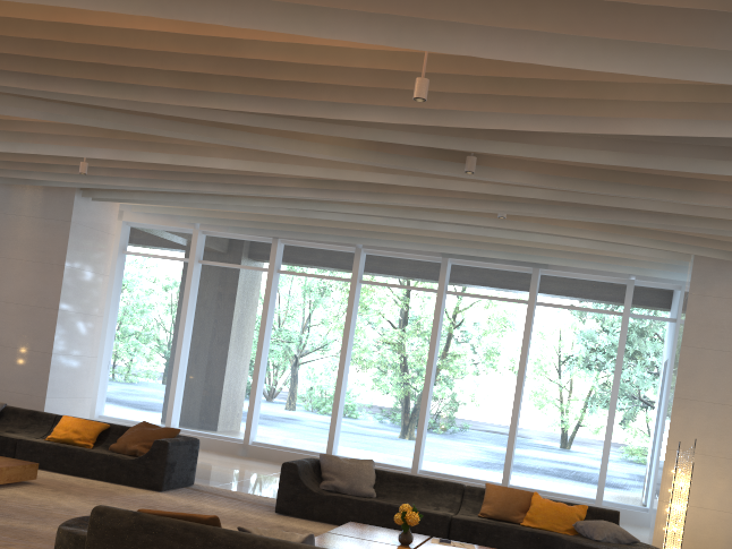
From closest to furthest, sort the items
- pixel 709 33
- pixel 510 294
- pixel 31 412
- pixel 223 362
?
pixel 709 33
pixel 31 412
pixel 510 294
pixel 223 362

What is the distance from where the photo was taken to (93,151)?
35.6 ft

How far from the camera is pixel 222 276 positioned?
16429 mm

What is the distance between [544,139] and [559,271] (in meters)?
7.36

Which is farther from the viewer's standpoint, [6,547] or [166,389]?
[166,389]

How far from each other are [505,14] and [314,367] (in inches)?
433

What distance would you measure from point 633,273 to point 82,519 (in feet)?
29.7

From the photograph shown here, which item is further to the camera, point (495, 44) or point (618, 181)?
point (618, 181)

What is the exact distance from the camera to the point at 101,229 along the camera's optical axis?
15023 millimetres

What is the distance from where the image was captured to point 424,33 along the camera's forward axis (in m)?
5.63

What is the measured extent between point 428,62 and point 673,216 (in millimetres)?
3937

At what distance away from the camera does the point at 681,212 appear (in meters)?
9.15

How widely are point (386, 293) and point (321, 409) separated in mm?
2096

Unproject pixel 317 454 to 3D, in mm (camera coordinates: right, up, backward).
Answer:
(-757, -2826, -15595)

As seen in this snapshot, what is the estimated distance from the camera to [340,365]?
1553cm

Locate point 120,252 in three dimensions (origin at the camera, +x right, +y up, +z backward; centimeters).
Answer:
(-407, 35, -1681)

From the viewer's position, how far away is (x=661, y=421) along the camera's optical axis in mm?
14430

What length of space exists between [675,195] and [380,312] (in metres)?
7.58

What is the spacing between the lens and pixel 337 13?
18.6 feet

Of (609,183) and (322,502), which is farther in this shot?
(322,502)

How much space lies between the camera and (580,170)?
28.5 ft

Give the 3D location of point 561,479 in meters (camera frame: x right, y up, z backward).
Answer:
(2.90, -3.04, -14.68)

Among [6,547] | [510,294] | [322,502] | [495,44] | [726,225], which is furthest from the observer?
[510,294]
